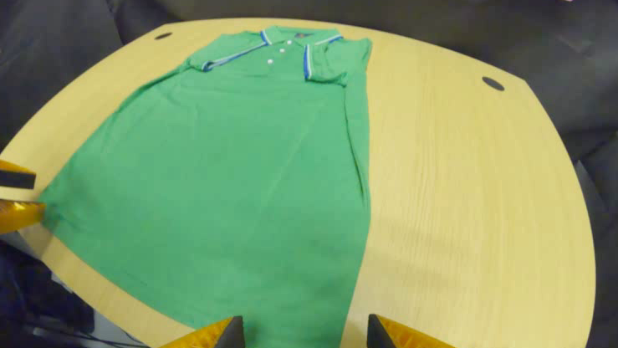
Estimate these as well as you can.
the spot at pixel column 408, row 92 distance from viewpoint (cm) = 37.7
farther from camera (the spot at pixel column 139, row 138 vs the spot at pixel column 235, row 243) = spot at pixel column 139, row 138
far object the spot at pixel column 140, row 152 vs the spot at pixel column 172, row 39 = spot at pixel column 172, row 39
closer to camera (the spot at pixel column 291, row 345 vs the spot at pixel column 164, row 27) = spot at pixel column 291, row 345
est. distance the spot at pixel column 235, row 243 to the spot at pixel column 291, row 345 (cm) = 10.4
